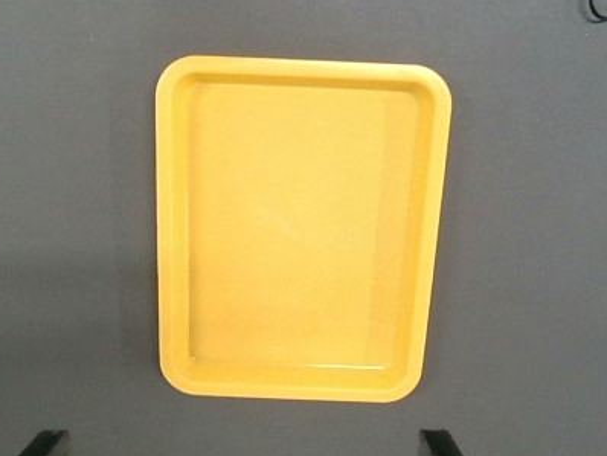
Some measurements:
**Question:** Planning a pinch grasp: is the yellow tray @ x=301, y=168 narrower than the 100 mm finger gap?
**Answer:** No.

